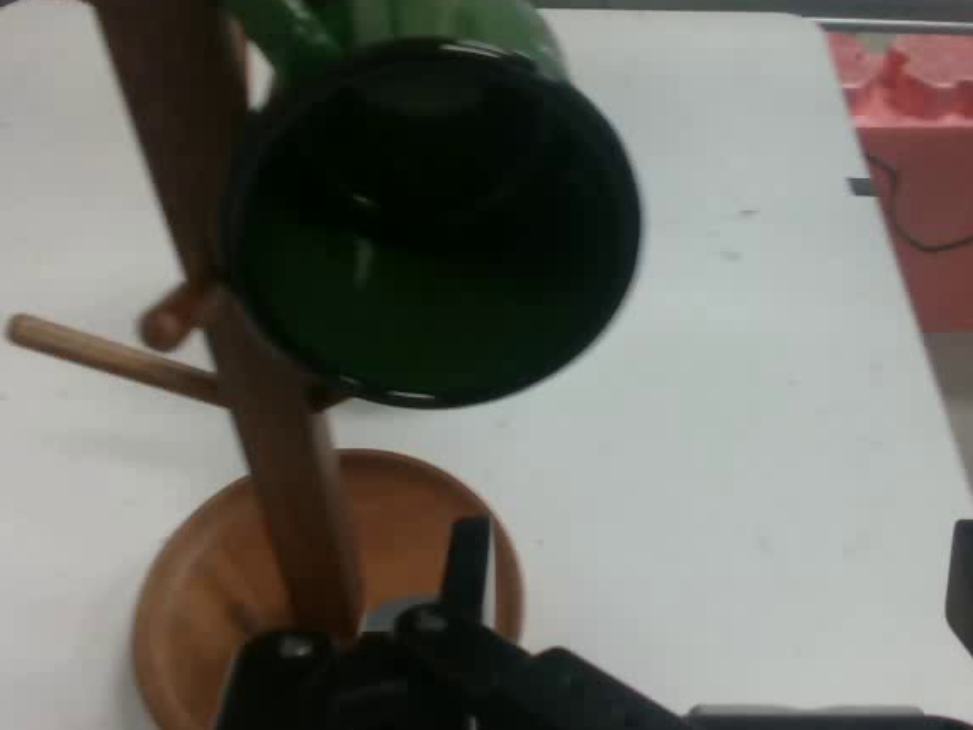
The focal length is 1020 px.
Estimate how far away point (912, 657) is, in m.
0.40
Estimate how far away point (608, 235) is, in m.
0.23
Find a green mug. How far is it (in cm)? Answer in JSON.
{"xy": [432, 219], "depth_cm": 27.6}
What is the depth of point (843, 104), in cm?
67.8
